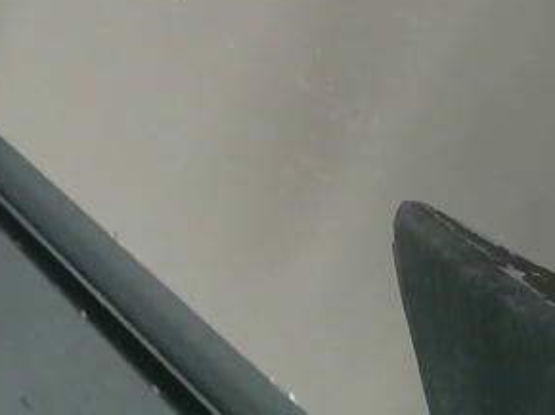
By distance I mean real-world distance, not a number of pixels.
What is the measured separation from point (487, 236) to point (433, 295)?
0.124 m

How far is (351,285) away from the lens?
0.910ft

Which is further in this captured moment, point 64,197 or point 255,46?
point 64,197

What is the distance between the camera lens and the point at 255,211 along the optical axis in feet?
0.981

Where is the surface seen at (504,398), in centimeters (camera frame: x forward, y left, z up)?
(10.7, -3.0, -2.5)

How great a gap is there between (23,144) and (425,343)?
290 millimetres

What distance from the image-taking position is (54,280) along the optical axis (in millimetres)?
365

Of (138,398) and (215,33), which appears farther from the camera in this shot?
(138,398)

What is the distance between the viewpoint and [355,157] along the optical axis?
27.5 cm

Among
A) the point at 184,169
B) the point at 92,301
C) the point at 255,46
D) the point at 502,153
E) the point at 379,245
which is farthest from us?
the point at 92,301

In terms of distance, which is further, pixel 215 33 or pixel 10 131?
pixel 10 131

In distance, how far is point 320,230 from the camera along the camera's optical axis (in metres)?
0.283

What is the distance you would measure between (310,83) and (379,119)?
0.103 ft

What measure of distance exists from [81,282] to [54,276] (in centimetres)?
1.5

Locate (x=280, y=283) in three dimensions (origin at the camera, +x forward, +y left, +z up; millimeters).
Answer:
(294, 0, -29)

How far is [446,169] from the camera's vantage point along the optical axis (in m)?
0.257

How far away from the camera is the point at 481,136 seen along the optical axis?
9.83 inches

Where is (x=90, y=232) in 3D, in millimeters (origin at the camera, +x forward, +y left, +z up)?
(359, 90, -12)

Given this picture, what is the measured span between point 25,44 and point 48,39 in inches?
0.71

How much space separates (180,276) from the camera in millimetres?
321

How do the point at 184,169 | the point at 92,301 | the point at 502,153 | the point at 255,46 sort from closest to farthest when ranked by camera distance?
the point at 502,153
the point at 255,46
the point at 184,169
the point at 92,301

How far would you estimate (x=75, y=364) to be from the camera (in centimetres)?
35.4
